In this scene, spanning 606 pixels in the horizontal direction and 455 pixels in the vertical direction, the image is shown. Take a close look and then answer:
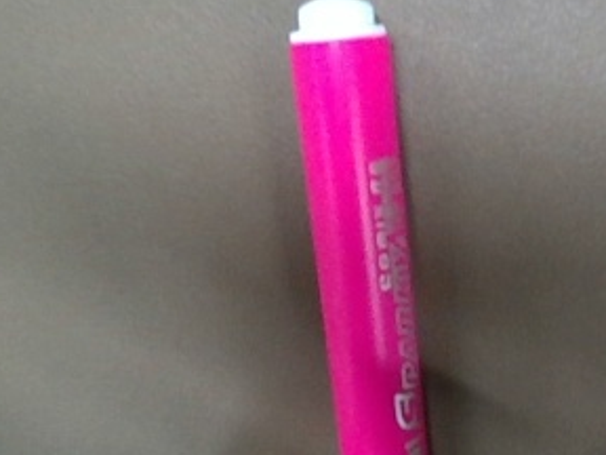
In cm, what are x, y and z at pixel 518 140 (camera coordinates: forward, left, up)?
(12.6, -3.4, 1.4)

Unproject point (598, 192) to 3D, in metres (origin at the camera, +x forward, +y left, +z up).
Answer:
(0.125, -0.047, 0.006)

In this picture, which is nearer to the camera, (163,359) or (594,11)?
(594,11)

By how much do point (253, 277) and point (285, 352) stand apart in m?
0.014

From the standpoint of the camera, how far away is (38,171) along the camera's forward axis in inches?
5.71

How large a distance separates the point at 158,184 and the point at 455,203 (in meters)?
0.049

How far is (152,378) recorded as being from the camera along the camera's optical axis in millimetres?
150

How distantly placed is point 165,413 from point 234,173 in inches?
1.82

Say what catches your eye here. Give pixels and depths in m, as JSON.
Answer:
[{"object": "pink marker", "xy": [369, 365], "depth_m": 0.129}]

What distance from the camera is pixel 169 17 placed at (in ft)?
0.439

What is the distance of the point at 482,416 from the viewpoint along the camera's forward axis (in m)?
0.139

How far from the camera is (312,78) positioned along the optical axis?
12.2 centimetres

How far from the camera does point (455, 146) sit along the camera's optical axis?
128 mm

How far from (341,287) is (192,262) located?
29 mm

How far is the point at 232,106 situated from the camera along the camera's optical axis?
135mm

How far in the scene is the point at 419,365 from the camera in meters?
0.136

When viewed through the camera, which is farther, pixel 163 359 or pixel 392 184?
pixel 163 359
